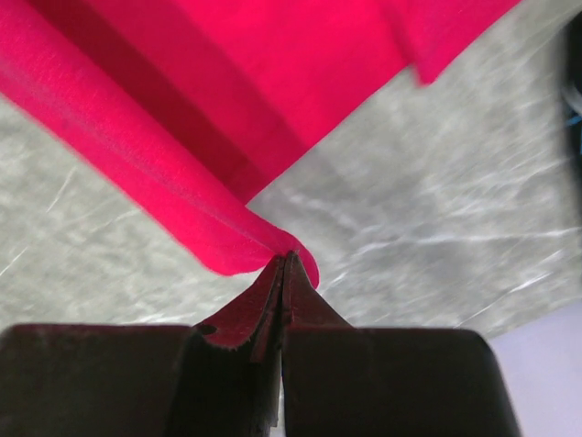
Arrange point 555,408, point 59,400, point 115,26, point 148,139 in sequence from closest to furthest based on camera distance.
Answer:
point 59,400
point 115,26
point 148,139
point 555,408

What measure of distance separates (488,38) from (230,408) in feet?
0.610

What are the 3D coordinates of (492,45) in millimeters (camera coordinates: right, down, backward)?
(94, -81, -165)

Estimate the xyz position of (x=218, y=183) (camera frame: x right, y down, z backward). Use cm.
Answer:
(-3.7, -1.8, -18.5)

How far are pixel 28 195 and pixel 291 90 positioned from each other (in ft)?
0.477

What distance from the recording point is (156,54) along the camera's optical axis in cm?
15.0

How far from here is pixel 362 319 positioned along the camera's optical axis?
0.282 metres

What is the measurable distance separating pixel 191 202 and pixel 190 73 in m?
0.065

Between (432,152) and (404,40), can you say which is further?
(432,152)

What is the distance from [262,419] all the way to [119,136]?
0.449ft

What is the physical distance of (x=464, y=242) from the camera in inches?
9.55

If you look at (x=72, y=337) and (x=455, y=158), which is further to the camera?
(x=455, y=158)

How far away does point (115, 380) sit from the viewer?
1.23 inches

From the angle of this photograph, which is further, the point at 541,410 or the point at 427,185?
the point at 541,410

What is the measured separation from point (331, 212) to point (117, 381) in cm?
18.9

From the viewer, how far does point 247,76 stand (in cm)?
15.9

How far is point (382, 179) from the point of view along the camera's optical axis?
0.204 m

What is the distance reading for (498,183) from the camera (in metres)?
0.215

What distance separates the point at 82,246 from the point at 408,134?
19.4 centimetres

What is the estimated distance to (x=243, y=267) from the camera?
22.8 centimetres

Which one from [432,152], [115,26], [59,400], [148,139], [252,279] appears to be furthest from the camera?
[252,279]

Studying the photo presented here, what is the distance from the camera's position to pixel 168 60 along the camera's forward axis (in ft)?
0.499

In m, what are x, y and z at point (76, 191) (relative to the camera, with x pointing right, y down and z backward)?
(-0.112, -0.014, -0.188)
